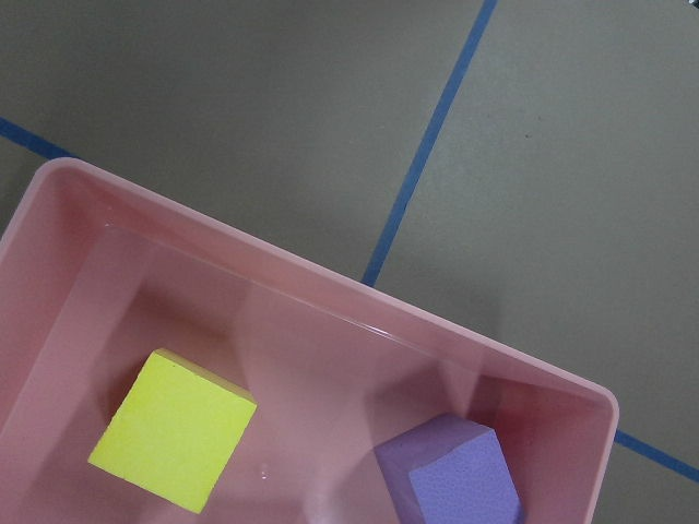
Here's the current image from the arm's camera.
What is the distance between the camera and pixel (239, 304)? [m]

0.335 m.

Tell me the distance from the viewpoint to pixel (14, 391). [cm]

29.0 cm.

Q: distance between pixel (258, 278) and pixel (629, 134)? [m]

0.343 m.

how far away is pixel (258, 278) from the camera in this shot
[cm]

32.9 cm.

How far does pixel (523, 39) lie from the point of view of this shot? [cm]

41.9 cm.

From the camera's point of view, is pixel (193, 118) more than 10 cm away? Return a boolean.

True

